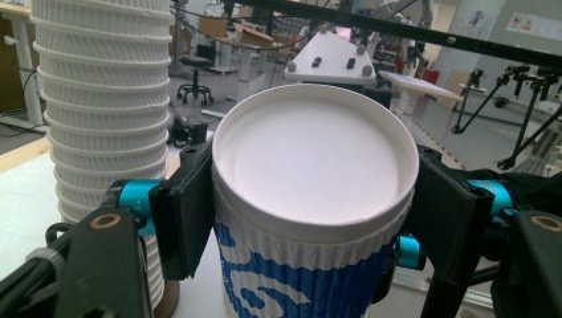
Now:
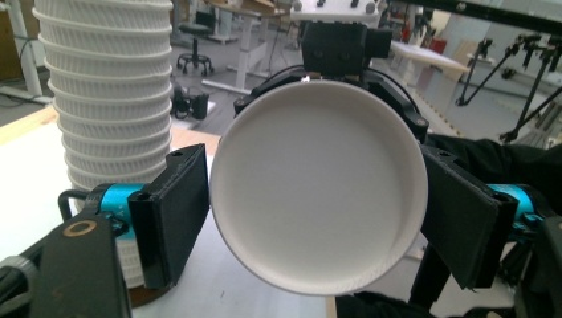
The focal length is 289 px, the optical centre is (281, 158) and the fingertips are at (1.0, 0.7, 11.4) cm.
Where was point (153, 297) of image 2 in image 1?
out of view
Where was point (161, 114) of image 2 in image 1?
[157, 144]
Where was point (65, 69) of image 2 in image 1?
[61, 100]
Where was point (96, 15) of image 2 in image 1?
[95, 48]
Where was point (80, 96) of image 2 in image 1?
[75, 126]
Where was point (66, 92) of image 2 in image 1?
[61, 122]
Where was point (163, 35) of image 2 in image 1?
[162, 66]
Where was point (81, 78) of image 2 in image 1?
[77, 109]
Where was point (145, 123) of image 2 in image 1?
[140, 154]
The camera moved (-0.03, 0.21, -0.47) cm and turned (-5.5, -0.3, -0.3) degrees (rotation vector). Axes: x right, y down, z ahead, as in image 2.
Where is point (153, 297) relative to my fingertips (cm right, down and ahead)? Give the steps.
In image 1: out of view, so can't triangulate
Depth by eye ≈ 28.0 cm
Right of the camera ≈ -12.6 cm
Down from the camera ≈ 13.6 cm
From the fingertips = (right, down, depth) - fingertips = (-12.6, 13.6, 28.0) - (1.0, 0.7, 11.4) = (-13.6, 12.9, 16.6) cm
Between the fingers? no
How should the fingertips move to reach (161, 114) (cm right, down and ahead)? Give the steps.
In image 1: (157, 144)
Lens distortion: small
With the camera's turn undone = (157, 144) rotated by (5.5, 0.3, 0.3) degrees = (158, 115)
Parallax in x = 158 - 161 = -3 px, too small to triangulate
Depth by eye ≈ 21.4 cm
Right of the camera = (x - centre x) · depth / focal length = (161 - 281) · 21.4 / 289 = -8.9 cm
Down from the camera = (y - centre y) · depth / focal length = (114 - 158) · 21.4 / 289 = -3.3 cm
From the fingertips = (right, down, depth) - fingertips = (-8.9, -3.3, 21.4) - (1.0, 0.7, 11.4) = (-9.9, -4.0, 10.0) cm
Between the fingers? no
